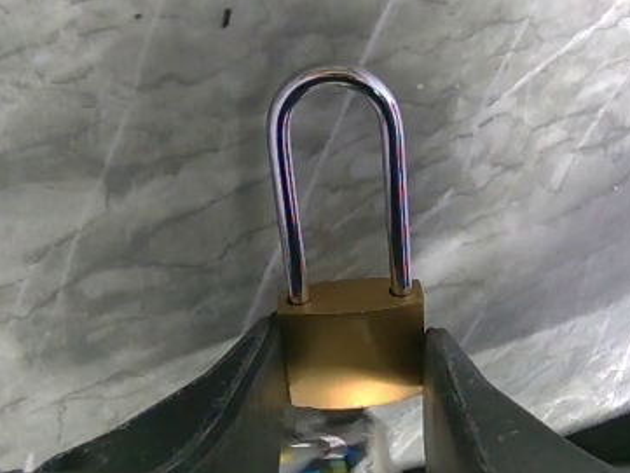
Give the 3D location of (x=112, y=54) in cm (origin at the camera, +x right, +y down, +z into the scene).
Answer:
(-3.1, -2.8, 10.9)

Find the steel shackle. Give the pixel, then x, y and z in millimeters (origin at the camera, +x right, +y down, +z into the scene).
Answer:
[339, 81], at (4, -27, 119)

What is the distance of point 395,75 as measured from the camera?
0.443ft

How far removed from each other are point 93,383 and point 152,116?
0.060 metres

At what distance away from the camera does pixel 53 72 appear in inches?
4.20

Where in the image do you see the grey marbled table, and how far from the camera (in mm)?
(42, 96), 108 mm

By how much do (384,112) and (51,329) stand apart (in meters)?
0.074

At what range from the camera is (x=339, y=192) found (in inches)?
5.74

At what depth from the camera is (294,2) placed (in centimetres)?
11.7

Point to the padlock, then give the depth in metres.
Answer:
[351, 342], 0.139 metres

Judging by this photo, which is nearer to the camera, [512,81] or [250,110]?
[250,110]

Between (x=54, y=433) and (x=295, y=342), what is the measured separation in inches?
2.16

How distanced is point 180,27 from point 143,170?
26 millimetres

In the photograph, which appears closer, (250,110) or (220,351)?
(250,110)

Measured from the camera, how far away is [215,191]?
0.132m

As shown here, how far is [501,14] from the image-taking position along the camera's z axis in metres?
0.138

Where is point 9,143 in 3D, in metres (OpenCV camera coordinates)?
(-0.047, -0.014, 0.110)

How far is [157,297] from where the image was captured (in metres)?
0.140

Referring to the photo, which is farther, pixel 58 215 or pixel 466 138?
pixel 466 138

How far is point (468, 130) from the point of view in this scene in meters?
0.152
